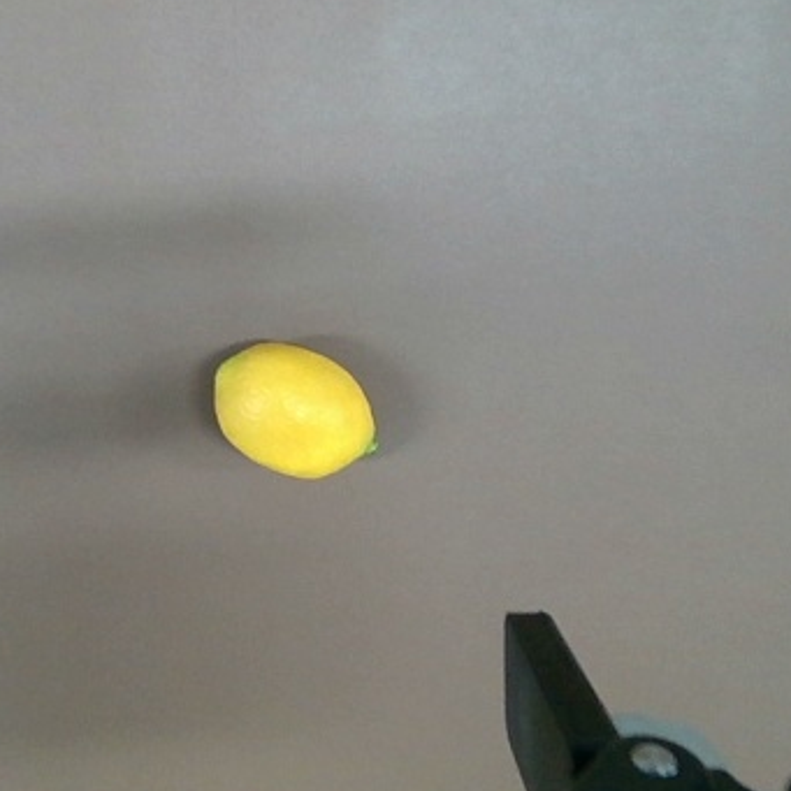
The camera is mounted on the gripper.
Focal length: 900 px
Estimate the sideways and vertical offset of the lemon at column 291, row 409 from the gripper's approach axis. To line the gripper up with the lemon at column 291, row 409 in its own frame, it should move 0.3 inches right and 0.9 inches down.
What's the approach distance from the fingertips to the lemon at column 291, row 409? The axial distance from the jaws to the lemon at column 291, row 409 is 10.6 inches.
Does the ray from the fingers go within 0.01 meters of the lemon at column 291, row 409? no
